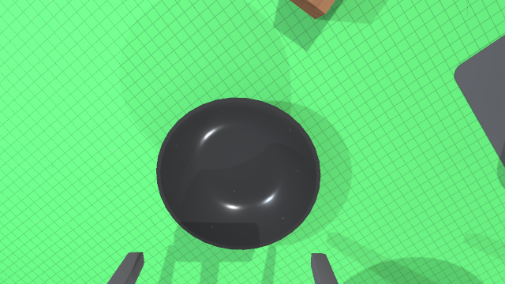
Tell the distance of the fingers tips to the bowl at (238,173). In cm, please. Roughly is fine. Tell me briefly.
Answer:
Around 12 cm, I'd say.
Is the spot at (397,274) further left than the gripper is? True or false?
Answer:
False.
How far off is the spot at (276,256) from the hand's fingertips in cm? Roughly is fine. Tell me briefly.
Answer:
Around 16 cm to the spot at (276,256).
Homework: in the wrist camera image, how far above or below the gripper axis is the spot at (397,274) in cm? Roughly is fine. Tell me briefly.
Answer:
Jog 11 cm down.
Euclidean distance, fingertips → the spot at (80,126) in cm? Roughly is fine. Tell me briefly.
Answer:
About 18 cm from the spot at (80,126).
